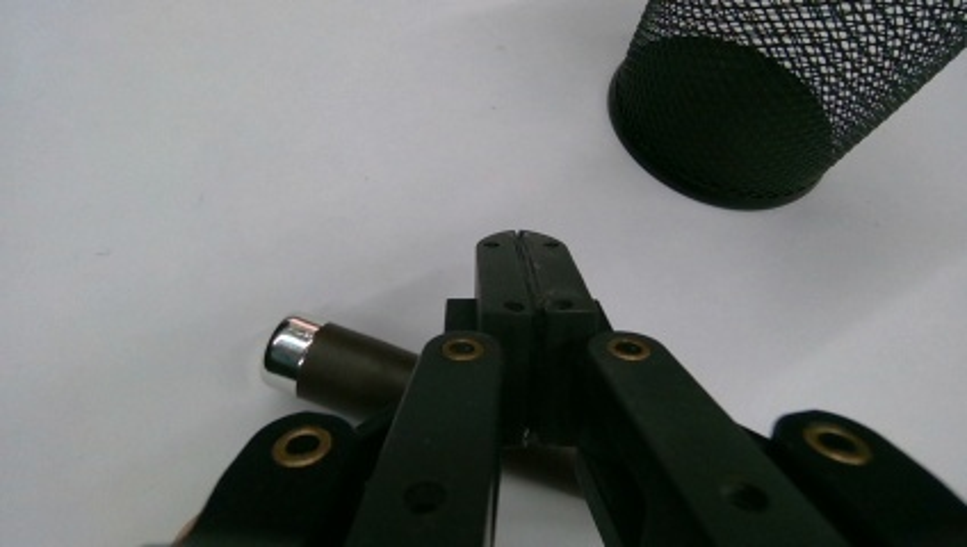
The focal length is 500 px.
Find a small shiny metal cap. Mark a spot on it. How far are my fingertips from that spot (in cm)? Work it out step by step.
Where the fingertips would meet: at (528, 301), depth ~ 11.2 cm
Small shiny metal cap: at (290, 343), depth ~ 11.4 cm
Forward = object depth - fingertip depth = 11.4 - 11.2 = 0.2 cm
Right of the fingertips ~ -5.5 cm
Down from the fingertips ~ 1.0 cm
Total distance = sqrt(forward**2 + right**2 + down**2) = sqrt(0.2**2 + (-5.5)**2 + 1.0**2) = 5.6 cm
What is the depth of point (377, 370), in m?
0.108
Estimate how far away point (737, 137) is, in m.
0.145
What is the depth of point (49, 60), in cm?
16.7
